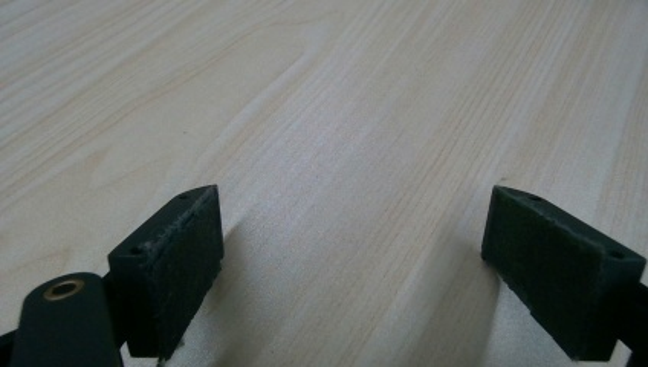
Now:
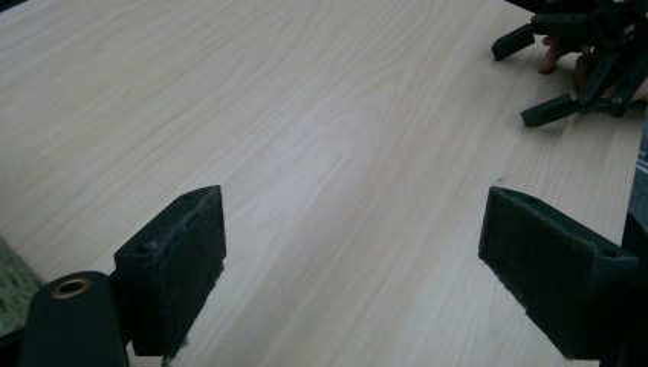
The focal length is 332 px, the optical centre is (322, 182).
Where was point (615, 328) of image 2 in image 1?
on the gripper
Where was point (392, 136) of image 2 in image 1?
[405, 17]
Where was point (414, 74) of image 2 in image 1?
out of view
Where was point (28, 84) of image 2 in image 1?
out of view
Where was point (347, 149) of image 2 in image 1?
[317, 39]
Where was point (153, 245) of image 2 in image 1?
on the gripper
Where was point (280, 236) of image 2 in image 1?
[152, 205]
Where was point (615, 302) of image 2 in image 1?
on the gripper
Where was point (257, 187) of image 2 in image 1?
[126, 111]
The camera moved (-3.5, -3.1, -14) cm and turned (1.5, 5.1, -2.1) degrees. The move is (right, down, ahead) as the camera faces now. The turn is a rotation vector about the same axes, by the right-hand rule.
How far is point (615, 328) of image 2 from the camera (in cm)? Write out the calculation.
In image 1: it moves with the camera, so can't triangulate
Depth by eye ≈ 6.4 cm
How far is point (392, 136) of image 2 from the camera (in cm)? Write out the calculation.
In image 1: (405, 17)
Lens distortion: small
With the camera's turn undone = (405, 17) rotated by (-1.5, -5.1, 2.1) degrees = (379, 33)
Shift in y = 33 − 136 = -103 px
Pixels from centre = 33 − 182 = -149 px
Depth = (focal length × move down − pixels from centre × move ahead) ÷ shift = (332 × (-3.1) − (-149) × (-14)) ÷ (-103) = (-1029.2 − 2086) ÷ (-103) = -3115.2 ÷ (-103) = 30.2 cm
